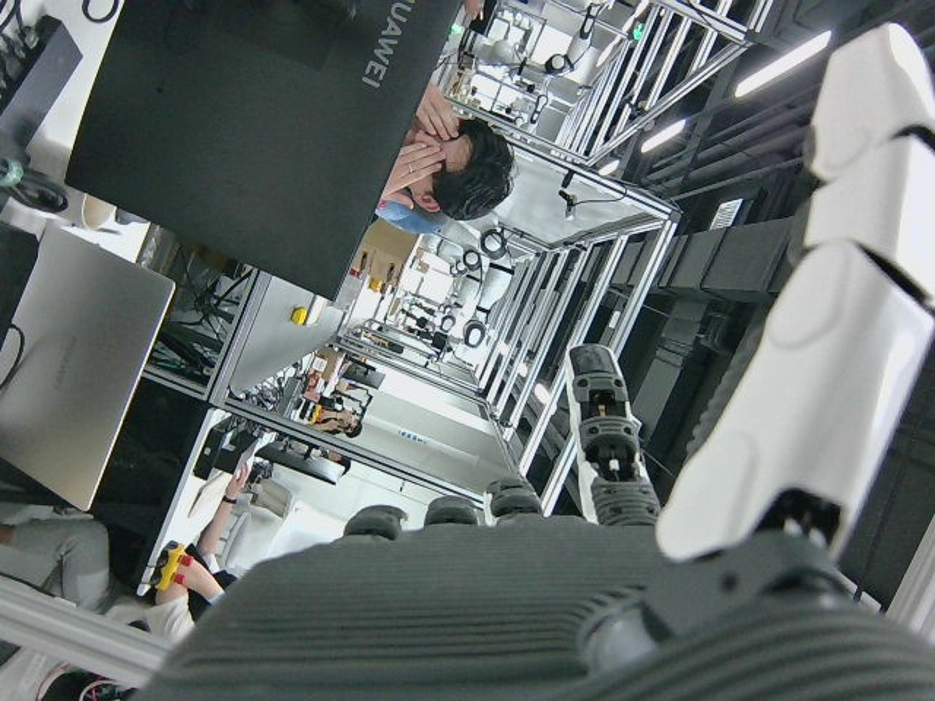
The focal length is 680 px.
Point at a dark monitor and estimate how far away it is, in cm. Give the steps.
Position in the image: (256, 130)
Opposite edges: (113, 34), (398, 151)
Size in pixels = sqrt((398 - 113)**2 + (151 - 34)**2) = 308 px
Real size ~ 31.6 cm
Depth = focal length * real size / size in pixels = 680 * 31.6 / 308 = 69.8 cm
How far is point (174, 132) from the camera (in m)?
0.690
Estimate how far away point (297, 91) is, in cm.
67.4
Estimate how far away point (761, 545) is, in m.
0.074
